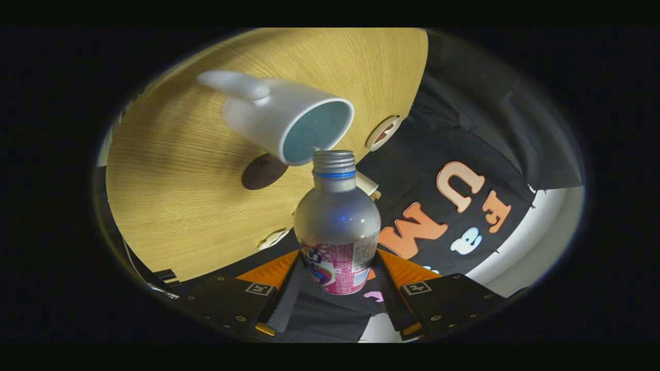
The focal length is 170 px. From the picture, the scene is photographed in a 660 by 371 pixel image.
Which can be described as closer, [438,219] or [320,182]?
[320,182]

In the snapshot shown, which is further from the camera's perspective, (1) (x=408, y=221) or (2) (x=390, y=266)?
(1) (x=408, y=221)

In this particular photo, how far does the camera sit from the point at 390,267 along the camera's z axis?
0.342 feet

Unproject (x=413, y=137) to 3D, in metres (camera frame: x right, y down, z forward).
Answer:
(0.417, -0.309, 0.768)

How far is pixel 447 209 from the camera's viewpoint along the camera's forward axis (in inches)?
28.34

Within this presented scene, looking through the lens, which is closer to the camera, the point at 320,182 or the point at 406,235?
the point at 320,182

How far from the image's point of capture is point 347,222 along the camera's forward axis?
0.337ft

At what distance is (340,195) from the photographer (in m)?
0.109

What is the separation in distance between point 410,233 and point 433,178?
346 mm

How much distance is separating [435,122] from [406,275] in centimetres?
97.1

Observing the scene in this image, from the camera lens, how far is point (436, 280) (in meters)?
0.069

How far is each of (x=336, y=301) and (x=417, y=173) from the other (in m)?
0.939

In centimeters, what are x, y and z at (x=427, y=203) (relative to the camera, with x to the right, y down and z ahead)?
(47.2, 8.8, 74.8)

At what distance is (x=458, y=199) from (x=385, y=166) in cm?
46.8

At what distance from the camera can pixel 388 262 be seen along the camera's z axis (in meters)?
0.113

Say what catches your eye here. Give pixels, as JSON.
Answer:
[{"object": "table", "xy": [170, 205]}]

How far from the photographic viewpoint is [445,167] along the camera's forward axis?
0.731m

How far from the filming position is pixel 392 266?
10.5 centimetres
